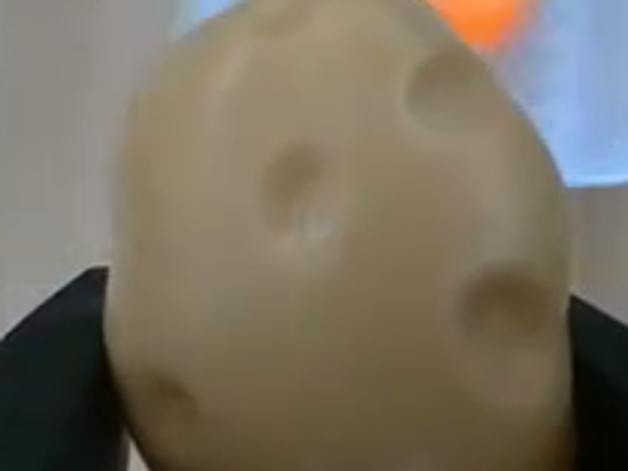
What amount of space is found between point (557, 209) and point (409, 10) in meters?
0.022

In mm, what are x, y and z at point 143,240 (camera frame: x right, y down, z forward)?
(-15, 0, 86)

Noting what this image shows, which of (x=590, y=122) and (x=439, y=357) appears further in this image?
(x=590, y=122)

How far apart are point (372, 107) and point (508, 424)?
2.9 centimetres

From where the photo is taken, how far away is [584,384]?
0.086 meters

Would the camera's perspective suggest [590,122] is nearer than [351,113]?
No

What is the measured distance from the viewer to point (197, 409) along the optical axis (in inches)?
3.26

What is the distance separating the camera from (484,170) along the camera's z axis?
8.1 cm

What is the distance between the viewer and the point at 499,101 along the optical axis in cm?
8.6

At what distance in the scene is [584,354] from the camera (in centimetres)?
8.8

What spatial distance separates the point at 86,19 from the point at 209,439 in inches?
12.93

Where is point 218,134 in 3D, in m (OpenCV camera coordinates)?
(-0.008, -0.009, 0.083)

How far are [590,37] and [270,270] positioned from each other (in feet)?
1.089

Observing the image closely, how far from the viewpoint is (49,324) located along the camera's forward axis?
0.089 meters

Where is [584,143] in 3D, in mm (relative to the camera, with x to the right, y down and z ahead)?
(100, -35, 369)

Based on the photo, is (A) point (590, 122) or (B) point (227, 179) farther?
(A) point (590, 122)

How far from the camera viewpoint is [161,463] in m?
0.087

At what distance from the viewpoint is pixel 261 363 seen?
80 mm

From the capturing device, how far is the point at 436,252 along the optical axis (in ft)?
0.259

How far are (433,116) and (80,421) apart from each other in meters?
0.037
